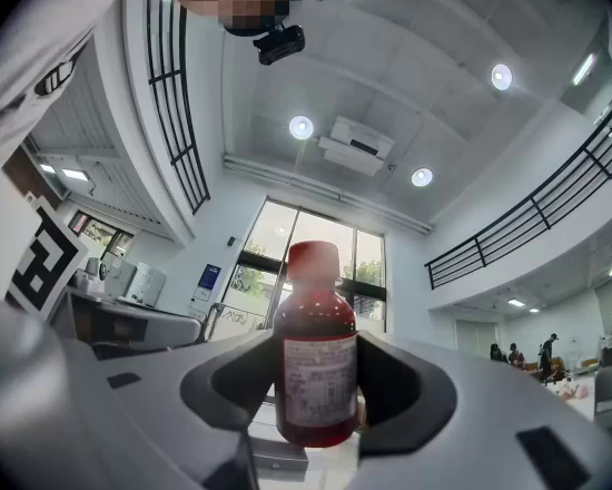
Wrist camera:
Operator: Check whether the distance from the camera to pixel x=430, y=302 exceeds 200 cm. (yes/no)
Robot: Yes.
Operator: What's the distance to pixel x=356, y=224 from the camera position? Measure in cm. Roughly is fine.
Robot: Around 462 cm.
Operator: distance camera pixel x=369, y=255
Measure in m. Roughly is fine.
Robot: Depth: 4.31 m.
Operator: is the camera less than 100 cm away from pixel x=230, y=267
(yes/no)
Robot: No.
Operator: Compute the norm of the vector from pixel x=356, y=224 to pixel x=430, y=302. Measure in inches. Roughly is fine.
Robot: I'd say 115 in.
